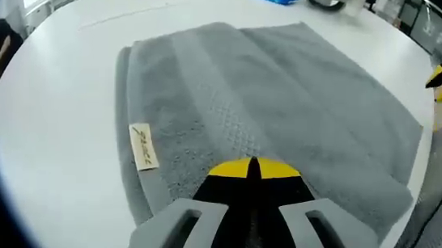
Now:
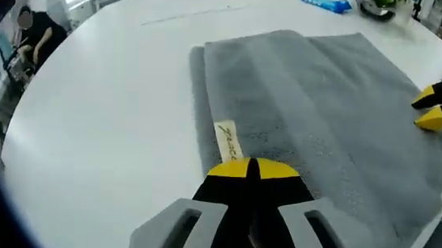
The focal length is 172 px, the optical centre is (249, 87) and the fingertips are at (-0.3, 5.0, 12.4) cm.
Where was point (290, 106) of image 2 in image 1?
[210, 102]
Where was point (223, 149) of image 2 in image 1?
[137, 153]
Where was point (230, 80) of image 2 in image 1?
[150, 79]
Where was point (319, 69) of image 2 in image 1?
[248, 61]
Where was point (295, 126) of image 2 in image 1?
[214, 124]
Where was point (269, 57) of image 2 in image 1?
[193, 52]
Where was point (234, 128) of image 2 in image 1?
[148, 131]
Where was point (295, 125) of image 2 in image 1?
[214, 123]
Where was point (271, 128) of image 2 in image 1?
[188, 128]
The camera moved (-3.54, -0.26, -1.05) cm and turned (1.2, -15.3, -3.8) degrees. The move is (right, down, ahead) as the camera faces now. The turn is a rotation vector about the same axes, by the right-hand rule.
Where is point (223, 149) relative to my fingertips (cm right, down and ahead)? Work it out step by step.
In image 1: (137, 153)
Lens distortion: too large to triangulate
Estimated depth ≈ 12.8 cm
Right of the camera ≈ -2.1 cm
Down from the camera ≈ 4.9 cm
From the fingertips = (right, down, depth) - fingertips = (-2.1, 4.9, 12.8) - (-0.3, 5.0, 12.4) = (-1.8, -0.1, 0.4) cm
If I closed now, would that point be between the fingertips? yes
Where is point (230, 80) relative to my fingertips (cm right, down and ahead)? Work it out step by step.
In image 1: (150, 79)
Lens distortion: too large to triangulate
Estimated depth ≈ 18.8 cm
Right of the camera = (x - centre x) · depth / focal length = (230 - 249) · 18.8 / 172 = -2.1 cm
Down from the camera = (y - centre y) · depth / focal length = (80 - 87) · 18.8 / 172 = -0.8 cm
From the fingertips = (right, down, depth) - fingertips = (-2.1, -0.8, 18.8) - (-0.3, 5.0, 12.4) = (-1.8, -5.8, 6.4) cm
If I closed now, would that point be between the fingertips? no
